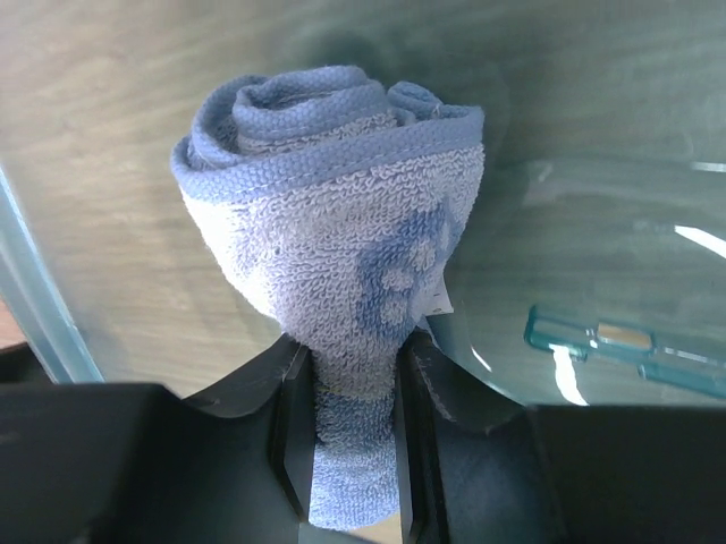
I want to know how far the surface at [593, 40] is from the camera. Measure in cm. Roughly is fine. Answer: 10 centimetres
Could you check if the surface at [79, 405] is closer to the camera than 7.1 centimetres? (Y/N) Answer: Y
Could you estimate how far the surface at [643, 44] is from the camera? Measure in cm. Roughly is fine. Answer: 10 centimetres
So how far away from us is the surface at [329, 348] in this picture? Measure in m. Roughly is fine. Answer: 0.11 metres
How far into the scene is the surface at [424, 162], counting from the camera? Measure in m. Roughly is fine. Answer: 0.09 metres
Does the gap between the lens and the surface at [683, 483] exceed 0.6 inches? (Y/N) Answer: Y
